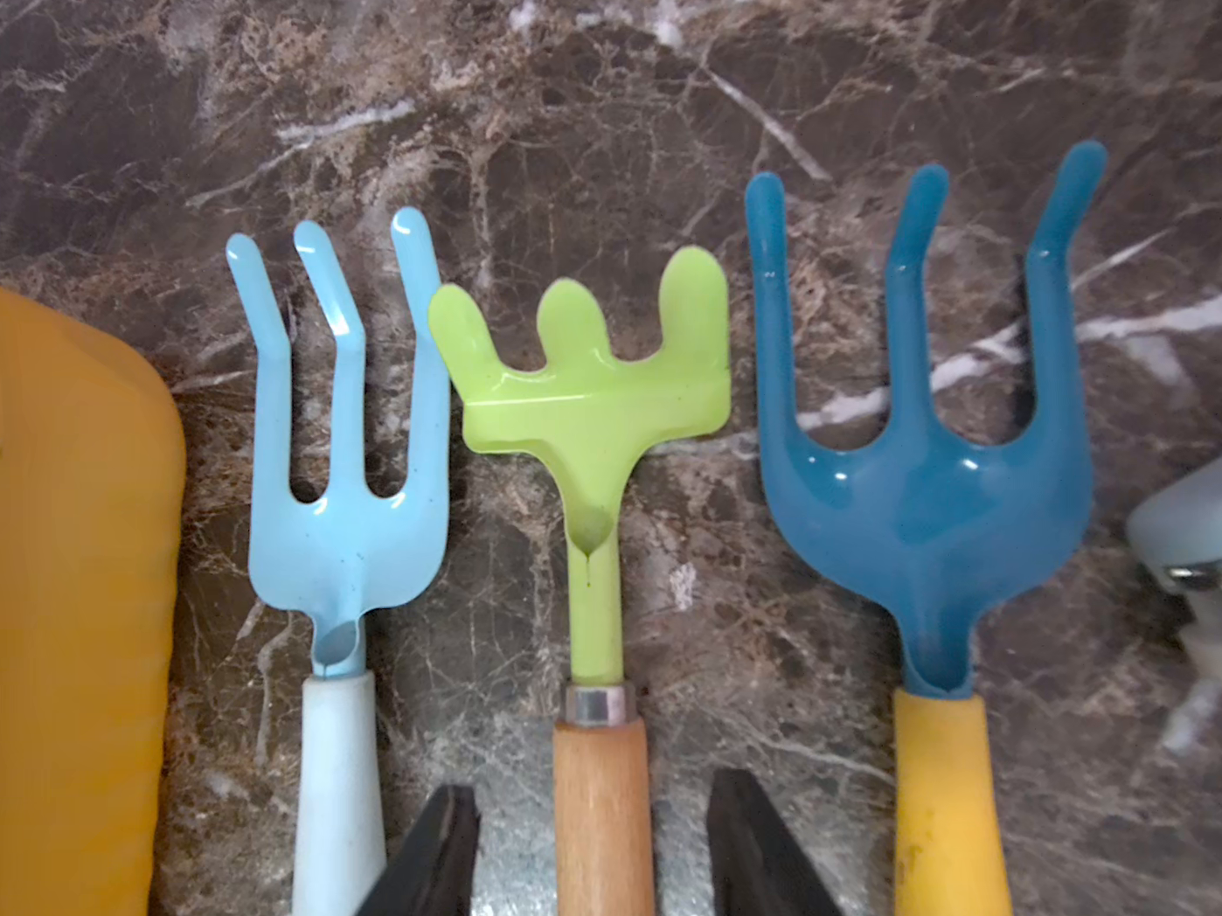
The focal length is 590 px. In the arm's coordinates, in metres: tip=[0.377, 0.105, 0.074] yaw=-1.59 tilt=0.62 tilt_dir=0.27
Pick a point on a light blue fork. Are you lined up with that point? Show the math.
Light blue fork: at (347, 553)
Going straight down, the gripper lands at: (614, 745)
Gap right in the image ≈ -0.076 m
Gap up in the image ≈ 0.041 m
Image right, in the arm's axes = (cos(yaw), sin(yaw)) = (cos(-1.59), sin(-1.59)) = (-0.019, -1.000)
Image up, in the arm's axes = (-sin(yaw), cos(yaw)) = (1.000, -0.019)
Move = gap right × image right + gap up × image up = -0.076 × (-0.019, -1.000) + 0.041 × (1.000, -0.019) = (0.042, 0.075) m
Target = tip + move = (0.377, 0.105) + (0.042, 0.075) = (0.419, 0.180) m
Distance to move = √(0.042² + 0.075²) = 0.086 m
Lined up (within 0.02 m)? 0.086 ≥ 0.02, so no
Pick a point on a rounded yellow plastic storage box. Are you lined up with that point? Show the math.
Rounded yellow plastic storage box: at (26, 815)
Going straight down, the gripper lands at: (614, 745)
Gap right in the image ≈ -0.124 m
Gap up in the image ≈ -0.013 m
Image right, in the arm's axes = (cos(yaw), sin(yaw)) = (cos(-1.59), sin(-1.59)) = (-0.019, -1.000)
Image up, in the arm's axes = (-sin(yaw), cos(yaw)) = (1.000, -0.019)
Move = gap right × image right + gap up × image up = -0.124 × (-0.019, -1.000) + (-0.013) × (1.000, -0.019) = (-0.011, 0.124) m
Target = tip + move = (0.377, 0.105) + (-0.011, 0.124) = (0.366, 0.229) m
Distance to move = √((-0.011)² + 0.124²) = 0.124 m
Lined up (within 0.02 m)? 0.124 ≥ 0.02, so no
